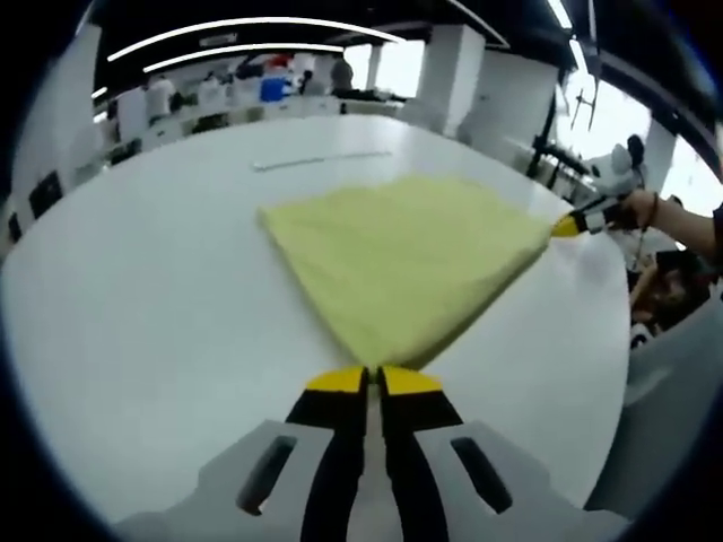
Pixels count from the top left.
Depth of the surface at (460, 277) from the viewer?
19.4cm
Judging from the image, how far is the surface at (220, 445) from the surface at (270, 399)?
4.3cm
Depth estimate for the surface at (229, 177), please.
31.3cm
Compared with the surface at (379, 102), is the surface at (270, 399) closer to the camera? Return a boolean.
True
Can you measure the surface at (460, 277) to the surface at (379, 102)?
286.5cm
Find the distance between the surface at (505, 347) and the camera.
15.2cm
